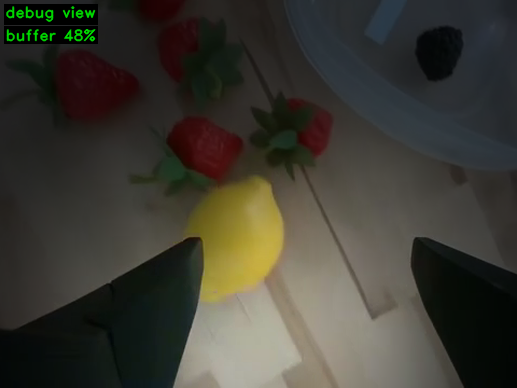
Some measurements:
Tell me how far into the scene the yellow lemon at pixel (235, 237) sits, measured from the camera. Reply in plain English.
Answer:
About 14.9 centimetres from the camera.
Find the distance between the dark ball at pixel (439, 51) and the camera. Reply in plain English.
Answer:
Estimated at 17.8 centimetres.
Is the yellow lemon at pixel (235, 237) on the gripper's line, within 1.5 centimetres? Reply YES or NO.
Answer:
NO
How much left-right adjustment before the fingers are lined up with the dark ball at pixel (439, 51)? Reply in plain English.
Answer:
Something like 6.8 centimetres to the right.
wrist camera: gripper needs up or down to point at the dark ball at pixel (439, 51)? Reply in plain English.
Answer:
Up, in the camera frame.
